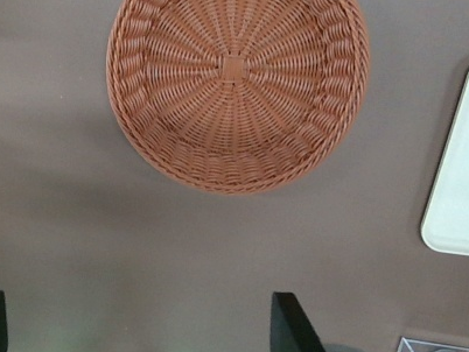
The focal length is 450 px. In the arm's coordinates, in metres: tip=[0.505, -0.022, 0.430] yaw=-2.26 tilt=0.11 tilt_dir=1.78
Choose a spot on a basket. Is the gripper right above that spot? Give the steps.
Basket: at (237, 62)
Where the gripper would land: (187, 112)
Offset right in the image ≈ 0.059 m
Offset up in the image ≈ 0.060 m
Image right, in the arm's axes = (cos(yaw), sin(yaw)) = (cos(-2.26), sin(-2.26)) = (-0.636, -0.772)
Image up, in the arm's axes = (-sin(yaw), cos(yaw)) = (0.772, -0.636)
Move = offset right * image right + offset up * image up = 0.059 * (-0.636, -0.772) + 0.060 * (0.772, -0.636) = (0.009, -0.084) m
New position = tip + move = (0.505, -0.022) + (0.009, -0.084) = (0.514, -0.106) m
Distance to move = sqrt(0.009^2 + (-0.084)^2) = 0.084 m
Lined up (within 0.02 m)? 0.084 >= 0.02, so no
